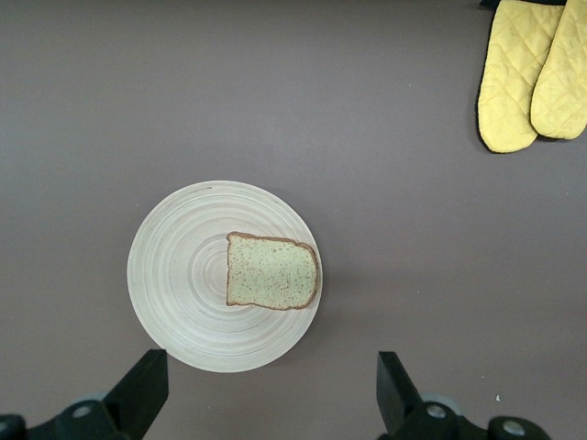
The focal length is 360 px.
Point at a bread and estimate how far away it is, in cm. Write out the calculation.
Position in the image: (271, 269)
Edge pixels: (228, 268), (318, 276)
Apparent span = √((318 − 228)² + (276 − 268)²) = 90 px
True span ≈ 14.0 cm
Depth = focal length × true span ÷ apparent span = 360 × 14.0 ÷ 90 = 56.0 cm
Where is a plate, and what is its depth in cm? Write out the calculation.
Position in the image: (178, 266)
Edge pixels: (224, 181), (224, 371)
Apparent span = 371 − 181 = 190 px
True span ≈ 29.8 cm
Depth = focal length × true span ÷ apparent span = 360 × 29.8 ÷ 190 = 56.5 cm
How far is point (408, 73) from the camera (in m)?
0.545
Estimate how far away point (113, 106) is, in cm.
56.0
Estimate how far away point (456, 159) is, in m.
0.555
